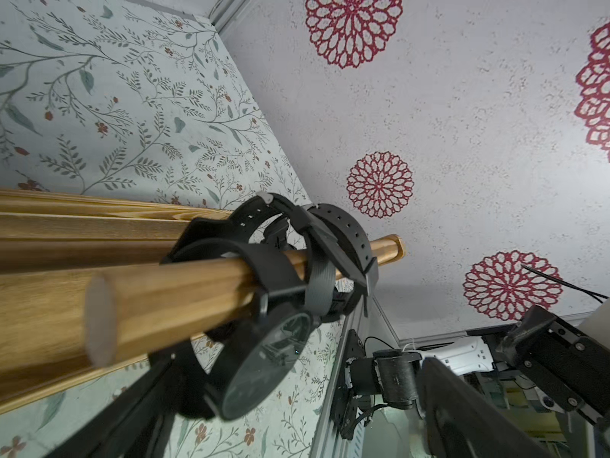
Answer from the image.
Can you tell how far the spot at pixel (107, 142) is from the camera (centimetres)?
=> 30.1 centimetres
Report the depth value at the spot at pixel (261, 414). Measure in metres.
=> 0.334 metres
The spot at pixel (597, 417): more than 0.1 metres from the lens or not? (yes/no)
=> Yes
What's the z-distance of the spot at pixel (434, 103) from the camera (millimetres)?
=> 562 millimetres
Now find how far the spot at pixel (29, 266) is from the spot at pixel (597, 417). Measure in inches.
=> 20.5 inches
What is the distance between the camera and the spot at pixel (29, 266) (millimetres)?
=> 216 millimetres
